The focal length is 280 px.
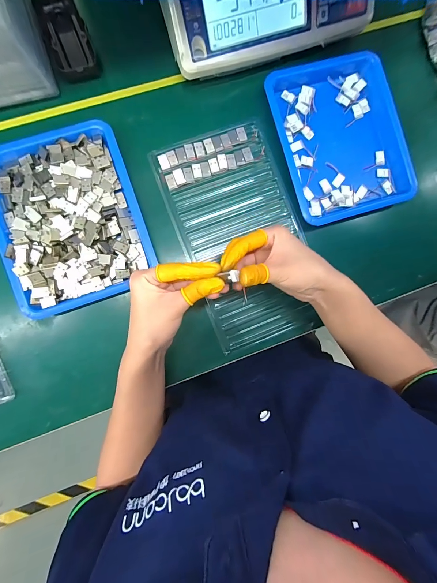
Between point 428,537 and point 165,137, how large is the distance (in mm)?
436

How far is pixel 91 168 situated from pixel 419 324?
0.808 metres

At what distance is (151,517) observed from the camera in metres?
0.218

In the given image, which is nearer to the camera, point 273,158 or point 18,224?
point 18,224

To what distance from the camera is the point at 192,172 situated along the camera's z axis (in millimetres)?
372

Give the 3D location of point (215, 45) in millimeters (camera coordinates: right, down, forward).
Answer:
(-3, -316, 344)

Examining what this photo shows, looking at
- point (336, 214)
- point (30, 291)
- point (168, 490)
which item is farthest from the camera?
point (336, 214)

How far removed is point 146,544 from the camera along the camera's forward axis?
0.663ft

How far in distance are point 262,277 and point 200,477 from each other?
0.176 metres

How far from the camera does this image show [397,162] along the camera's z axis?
0.400 metres

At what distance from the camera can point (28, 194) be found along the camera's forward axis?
33.9cm

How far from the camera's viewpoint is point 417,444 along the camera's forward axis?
0.670ft

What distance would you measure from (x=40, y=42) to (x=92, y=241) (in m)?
0.257

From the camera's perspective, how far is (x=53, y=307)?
1.122 ft

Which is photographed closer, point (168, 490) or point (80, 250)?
point (168, 490)

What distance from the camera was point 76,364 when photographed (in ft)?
1.230

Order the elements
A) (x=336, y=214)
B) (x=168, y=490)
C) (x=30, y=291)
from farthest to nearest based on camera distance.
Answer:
(x=336, y=214), (x=30, y=291), (x=168, y=490)

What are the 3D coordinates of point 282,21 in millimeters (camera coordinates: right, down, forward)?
(84, -352, 349)

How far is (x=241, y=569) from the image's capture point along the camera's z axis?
0.151m

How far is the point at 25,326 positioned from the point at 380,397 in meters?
0.409

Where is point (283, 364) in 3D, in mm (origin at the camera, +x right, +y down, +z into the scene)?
(72, 80, 311)

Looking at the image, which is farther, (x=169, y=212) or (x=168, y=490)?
(x=169, y=212)
